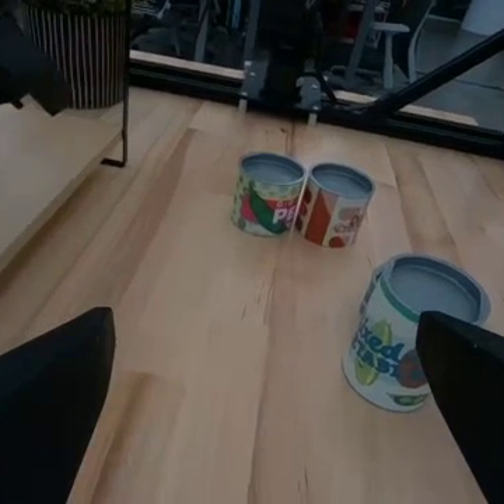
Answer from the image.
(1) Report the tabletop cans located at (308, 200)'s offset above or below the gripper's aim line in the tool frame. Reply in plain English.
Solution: The up/down offset of the tabletop cans located at (308, 200) from the tool axis, in gripper coordinates, is 1.6 in down.
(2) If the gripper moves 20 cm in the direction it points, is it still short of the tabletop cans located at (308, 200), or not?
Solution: Yes.
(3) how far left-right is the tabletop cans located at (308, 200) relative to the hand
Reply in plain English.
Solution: Compared with the fingertips, the tabletop cans located at (308, 200) sits off to the side by 2.3 in to the right.
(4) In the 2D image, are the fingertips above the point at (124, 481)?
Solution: Yes.
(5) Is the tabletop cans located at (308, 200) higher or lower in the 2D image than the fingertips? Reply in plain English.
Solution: In the 2D image, the tabletop cans located at (308, 200) appears higher than the fingertips.
